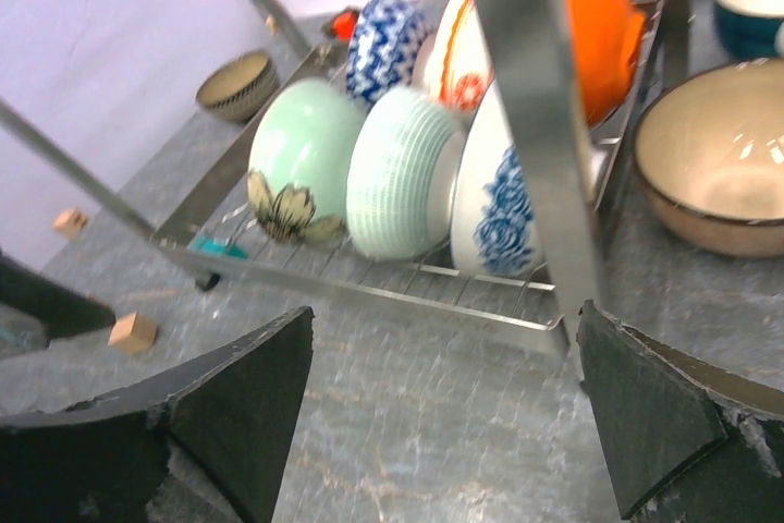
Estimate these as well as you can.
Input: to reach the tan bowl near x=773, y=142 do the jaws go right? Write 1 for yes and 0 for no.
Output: 1
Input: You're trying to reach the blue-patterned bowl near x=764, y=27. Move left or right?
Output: right
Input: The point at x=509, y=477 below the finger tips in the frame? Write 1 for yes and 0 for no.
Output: 1
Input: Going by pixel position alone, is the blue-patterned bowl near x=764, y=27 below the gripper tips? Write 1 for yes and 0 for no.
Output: 0
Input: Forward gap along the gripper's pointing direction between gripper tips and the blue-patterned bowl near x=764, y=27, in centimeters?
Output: around 24.1cm
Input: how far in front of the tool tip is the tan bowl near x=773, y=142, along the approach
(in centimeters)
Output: around 15.7cm
